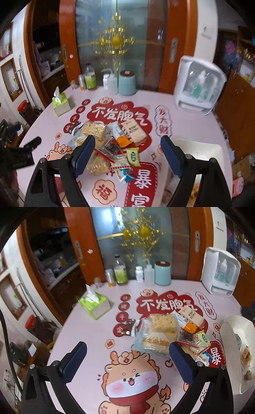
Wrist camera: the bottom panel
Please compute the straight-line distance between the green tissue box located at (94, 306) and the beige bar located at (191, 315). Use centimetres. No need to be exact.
42 centimetres.
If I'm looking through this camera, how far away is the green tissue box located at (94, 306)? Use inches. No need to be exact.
16 inches.
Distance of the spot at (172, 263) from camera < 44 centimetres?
No.
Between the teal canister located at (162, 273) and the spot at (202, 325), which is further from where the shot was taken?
The teal canister located at (162, 273).
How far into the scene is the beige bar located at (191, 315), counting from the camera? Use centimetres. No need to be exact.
35 centimetres.
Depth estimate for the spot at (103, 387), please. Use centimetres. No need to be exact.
23 centimetres.
